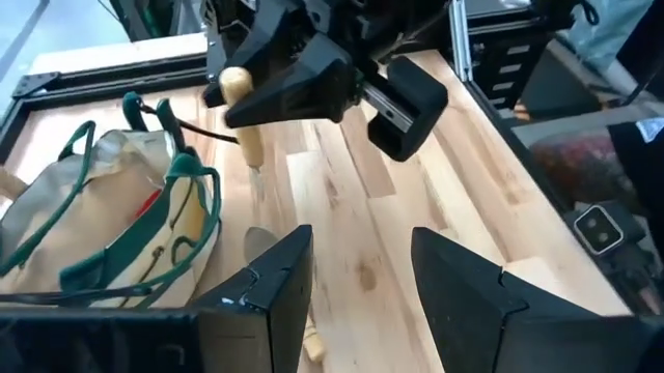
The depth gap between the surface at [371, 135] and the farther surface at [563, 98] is 158 centimetres.
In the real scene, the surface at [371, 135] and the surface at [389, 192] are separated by 21 centimetres, point to point.
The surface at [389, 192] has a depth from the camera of 44 centimetres.
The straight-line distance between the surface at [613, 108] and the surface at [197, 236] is 222 centimetres.
